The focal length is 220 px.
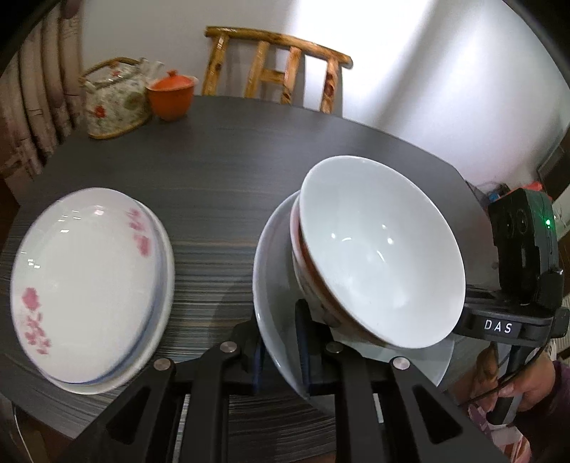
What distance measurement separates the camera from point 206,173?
0.247 metres

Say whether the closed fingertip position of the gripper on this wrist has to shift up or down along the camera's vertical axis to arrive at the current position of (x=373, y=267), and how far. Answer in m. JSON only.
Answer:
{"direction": "up", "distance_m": 0.022}

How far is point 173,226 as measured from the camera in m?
0.198

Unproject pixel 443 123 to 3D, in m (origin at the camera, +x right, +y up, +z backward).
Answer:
(0.638, 0.479, -0.576)

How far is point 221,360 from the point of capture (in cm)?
6.9

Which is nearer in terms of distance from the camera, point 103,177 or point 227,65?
point 103,177

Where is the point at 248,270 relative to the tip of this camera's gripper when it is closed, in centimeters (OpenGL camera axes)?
(-2.9, 1.3, -6.6)

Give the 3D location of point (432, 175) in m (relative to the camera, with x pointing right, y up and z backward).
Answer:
(0.403, 0.186, -0.456)

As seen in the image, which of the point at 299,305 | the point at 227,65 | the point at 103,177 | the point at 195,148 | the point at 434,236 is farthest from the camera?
the point at 227,65

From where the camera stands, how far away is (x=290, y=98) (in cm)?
49.4

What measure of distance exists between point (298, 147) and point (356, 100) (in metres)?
0.447

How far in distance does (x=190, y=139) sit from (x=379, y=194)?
27.8cm

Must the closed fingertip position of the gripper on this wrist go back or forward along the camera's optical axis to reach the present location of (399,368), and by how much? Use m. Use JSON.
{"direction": "back", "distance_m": 0.069}

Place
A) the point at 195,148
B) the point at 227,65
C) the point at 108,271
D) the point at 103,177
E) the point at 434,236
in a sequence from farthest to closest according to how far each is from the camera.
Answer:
1. the point at 227,65
2. the point at 195,148
3. the point at 103,177
4. the point at 108,271
5. the point at 434,236

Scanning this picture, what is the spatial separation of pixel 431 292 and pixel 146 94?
17.27 inches

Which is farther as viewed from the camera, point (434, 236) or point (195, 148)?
point (195, 148)

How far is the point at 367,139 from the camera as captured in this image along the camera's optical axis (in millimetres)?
432

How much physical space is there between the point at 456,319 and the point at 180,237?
0.225 m

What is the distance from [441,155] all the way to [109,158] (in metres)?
1.108

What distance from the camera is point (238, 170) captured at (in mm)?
263

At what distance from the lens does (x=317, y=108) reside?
0.596m

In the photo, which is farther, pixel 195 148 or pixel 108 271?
pixel 195 148

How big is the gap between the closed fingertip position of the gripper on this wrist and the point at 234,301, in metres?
0.062

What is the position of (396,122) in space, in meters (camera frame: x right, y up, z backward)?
(0.418, 0.446, -0.617)

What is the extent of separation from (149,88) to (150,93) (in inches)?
0.41

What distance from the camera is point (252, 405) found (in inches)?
5.32

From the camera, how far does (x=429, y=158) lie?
534 mm
